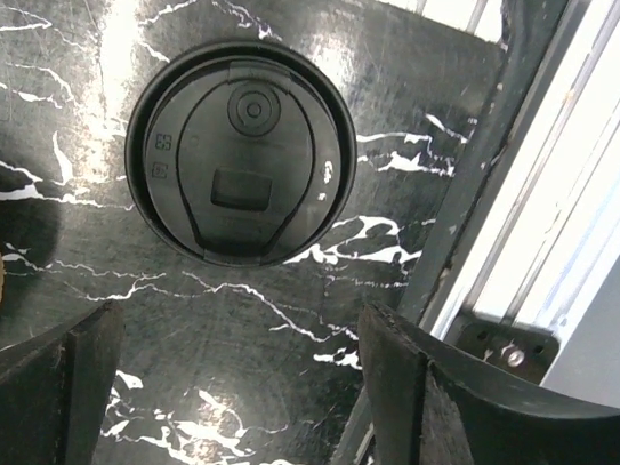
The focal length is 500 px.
the black lid grip opening:
0.088 meters
the black lid depth from viewpoint:
0.176 meters
